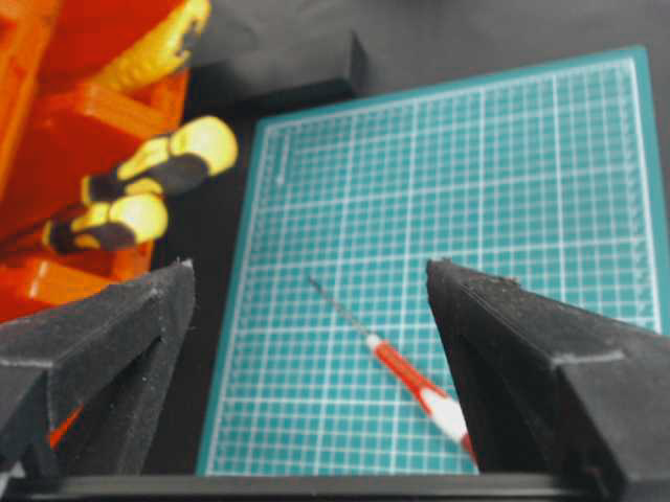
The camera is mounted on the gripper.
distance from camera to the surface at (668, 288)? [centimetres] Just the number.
38.2
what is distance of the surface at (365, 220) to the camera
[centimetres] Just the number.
48.6
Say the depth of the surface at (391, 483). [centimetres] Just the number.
6.9
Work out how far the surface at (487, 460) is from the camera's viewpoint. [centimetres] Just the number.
12.6
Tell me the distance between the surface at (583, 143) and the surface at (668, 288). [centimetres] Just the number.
11.2
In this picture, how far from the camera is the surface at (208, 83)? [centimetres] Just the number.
58.8
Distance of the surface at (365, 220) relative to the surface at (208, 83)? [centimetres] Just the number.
20.8
